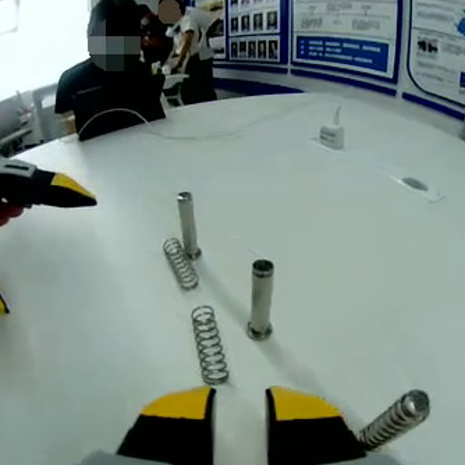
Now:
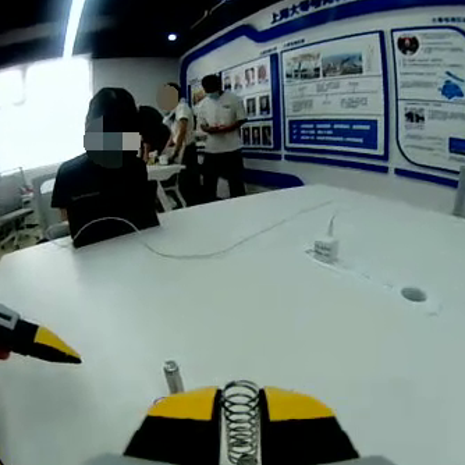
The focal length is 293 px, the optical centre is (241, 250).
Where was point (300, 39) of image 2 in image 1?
out of view
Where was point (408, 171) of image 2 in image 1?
[416, 97]
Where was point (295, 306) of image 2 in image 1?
[302, 177]
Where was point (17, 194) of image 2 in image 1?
[15, 116]
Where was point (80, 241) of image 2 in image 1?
[85, 135]
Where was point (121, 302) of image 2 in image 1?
[130, 175]
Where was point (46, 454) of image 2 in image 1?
[50, 309]
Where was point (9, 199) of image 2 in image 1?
[6, 123]
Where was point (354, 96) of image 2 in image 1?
[366, 19]
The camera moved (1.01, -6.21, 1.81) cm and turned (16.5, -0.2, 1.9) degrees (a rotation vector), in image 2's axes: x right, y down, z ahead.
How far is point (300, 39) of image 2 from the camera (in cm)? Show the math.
Same point in image 1: out of view, so can't triangulate
Estimated depth: about 227.0 cm
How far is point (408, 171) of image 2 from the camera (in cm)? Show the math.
Same point in image 1: (416, 97)
Lens distortion: too large to triangulate
Estimated depth: about 190.8 cm
